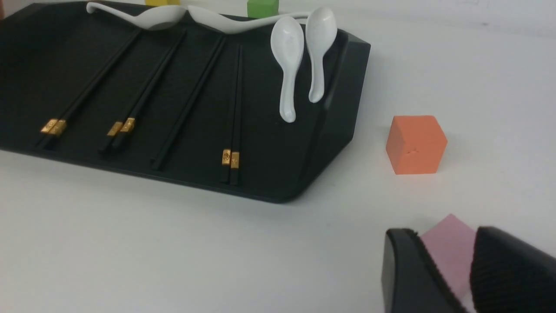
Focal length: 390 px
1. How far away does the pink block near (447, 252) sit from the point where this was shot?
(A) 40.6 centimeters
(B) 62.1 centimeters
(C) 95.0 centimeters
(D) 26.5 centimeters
(D) 26.5 centimeters
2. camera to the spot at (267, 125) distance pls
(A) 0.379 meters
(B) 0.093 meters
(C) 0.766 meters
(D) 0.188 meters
(A) 0.379 meters
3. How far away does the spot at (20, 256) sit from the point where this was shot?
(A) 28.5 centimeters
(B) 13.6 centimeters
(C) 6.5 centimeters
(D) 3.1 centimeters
(A) 28.5 centimeters
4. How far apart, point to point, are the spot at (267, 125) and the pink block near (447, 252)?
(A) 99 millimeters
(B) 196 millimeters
(B) 196 millimeters
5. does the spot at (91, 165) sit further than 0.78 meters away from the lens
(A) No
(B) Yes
(A) No
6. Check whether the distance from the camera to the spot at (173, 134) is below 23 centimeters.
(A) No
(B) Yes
(A) No
